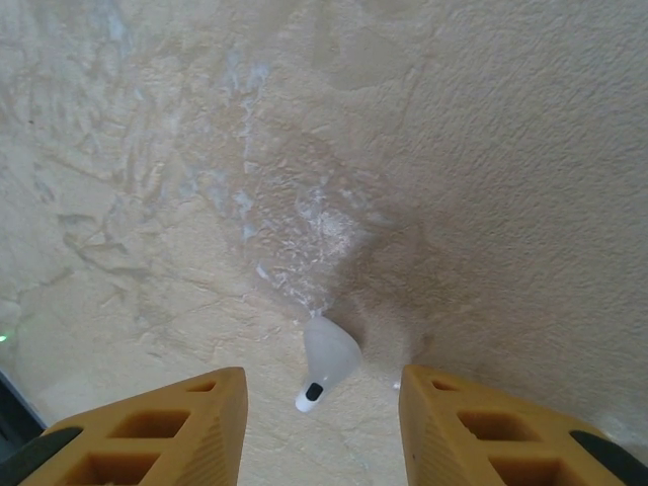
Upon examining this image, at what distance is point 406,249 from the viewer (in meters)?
0.091

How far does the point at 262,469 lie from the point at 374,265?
0.298 feet

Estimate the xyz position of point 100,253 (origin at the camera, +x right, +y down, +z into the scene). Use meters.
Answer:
(-0.084, 0.005, 0.150)

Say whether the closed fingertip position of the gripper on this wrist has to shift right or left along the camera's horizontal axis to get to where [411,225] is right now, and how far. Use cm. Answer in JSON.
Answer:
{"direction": "right", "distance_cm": 1.9}

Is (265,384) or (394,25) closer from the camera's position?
(394,25)

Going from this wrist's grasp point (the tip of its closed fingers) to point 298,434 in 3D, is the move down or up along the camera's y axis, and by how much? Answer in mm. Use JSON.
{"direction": "down", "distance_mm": 27}

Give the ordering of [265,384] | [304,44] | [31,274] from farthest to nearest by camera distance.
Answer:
1. [31,274]
2. [265,384]
3. [304,44]

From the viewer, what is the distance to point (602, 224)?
0.071m

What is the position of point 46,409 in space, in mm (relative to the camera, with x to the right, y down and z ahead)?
(-150, 92, 215)

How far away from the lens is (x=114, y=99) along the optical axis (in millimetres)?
124

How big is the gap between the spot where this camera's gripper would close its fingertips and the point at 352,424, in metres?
0.027

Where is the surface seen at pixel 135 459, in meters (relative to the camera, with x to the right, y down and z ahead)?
(-0.028, 0.033, 0.059)

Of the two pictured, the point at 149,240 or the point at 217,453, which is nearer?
the point at 217,453

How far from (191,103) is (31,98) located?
80 millimetres

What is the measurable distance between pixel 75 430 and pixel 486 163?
87mm

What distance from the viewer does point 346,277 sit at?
0.100 m

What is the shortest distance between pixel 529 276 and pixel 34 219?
185 mm

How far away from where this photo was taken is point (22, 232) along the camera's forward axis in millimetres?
175

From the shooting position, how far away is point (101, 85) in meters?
0.125

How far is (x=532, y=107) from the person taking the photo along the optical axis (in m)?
0.072

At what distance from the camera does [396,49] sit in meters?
0.080

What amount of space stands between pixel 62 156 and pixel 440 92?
0.447 feet

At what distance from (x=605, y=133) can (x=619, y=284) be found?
0.090ft

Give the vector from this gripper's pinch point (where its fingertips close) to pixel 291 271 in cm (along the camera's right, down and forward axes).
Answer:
(-0.9, -2.5, 1.4)

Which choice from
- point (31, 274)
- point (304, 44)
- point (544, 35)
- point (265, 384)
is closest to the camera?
point (544, 35)

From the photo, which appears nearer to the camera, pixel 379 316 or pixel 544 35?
pixel 544 35

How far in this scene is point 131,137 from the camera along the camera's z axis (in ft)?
0.410
